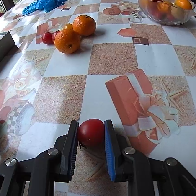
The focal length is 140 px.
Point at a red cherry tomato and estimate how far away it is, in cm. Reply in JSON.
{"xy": [91, 132], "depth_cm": 10.5}
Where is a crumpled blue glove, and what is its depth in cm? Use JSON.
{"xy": [43, 2], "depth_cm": 34.3}
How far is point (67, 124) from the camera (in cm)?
13.7
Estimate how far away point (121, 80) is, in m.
0.16
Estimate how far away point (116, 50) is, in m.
0.19
